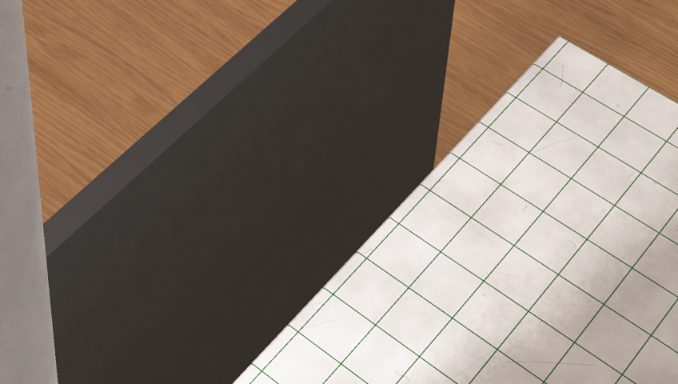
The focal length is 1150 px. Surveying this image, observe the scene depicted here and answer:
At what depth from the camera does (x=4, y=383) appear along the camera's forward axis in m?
0.271

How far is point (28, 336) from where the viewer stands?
0.895 feet

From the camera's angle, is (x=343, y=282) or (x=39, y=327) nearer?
(x=39, y=327)

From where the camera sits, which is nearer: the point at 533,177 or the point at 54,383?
the point at 54,383

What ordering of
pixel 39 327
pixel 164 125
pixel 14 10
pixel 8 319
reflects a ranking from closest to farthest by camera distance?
pixel 14 10
pixel 8 319
pixel 39 327
pixel 164 125

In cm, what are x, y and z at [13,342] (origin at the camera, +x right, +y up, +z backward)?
(-7.5, -3.5, -26.5)

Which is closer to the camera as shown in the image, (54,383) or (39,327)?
(39,327)

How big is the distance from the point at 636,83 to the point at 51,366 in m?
0.714

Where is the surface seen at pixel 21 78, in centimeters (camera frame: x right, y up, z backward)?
(-6.1, 2.2, -22.3)

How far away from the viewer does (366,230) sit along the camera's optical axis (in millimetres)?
1192

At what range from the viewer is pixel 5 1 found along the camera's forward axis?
0.649 ft

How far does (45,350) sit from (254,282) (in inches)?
28.83

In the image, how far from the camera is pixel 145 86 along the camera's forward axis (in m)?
2.130

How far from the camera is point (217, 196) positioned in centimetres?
87.0

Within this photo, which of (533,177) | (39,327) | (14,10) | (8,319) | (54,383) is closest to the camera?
(14,10)

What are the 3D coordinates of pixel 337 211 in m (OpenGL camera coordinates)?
(-0.001, -0.019, -1.095)

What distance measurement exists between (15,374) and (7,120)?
0.083 m

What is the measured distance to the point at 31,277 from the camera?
0.260 metres

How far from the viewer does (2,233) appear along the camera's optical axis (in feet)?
0.772

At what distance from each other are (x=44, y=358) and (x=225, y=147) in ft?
1.810

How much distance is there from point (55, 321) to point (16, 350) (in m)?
0.522

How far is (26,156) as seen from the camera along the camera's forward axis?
23.6 centimetres

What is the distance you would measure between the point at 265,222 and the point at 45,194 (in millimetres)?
1119
